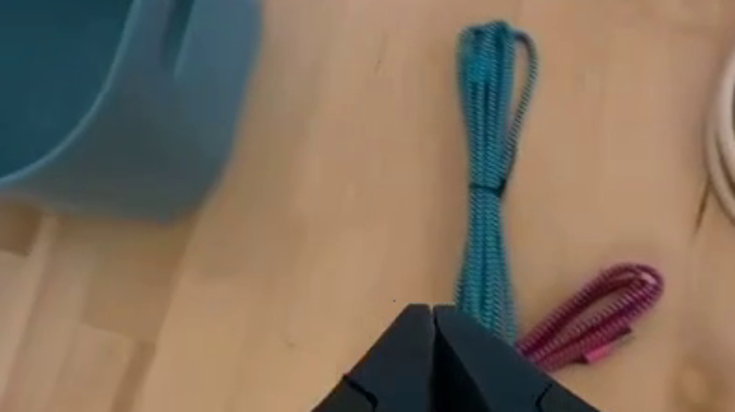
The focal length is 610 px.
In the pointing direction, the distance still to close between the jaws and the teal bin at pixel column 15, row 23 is 30.3 cm.
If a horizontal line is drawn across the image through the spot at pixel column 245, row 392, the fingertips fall above it.
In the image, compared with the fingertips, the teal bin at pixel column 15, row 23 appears higher.
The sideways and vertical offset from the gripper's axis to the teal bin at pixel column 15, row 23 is 23.7 cm left and 4.7 cm up.
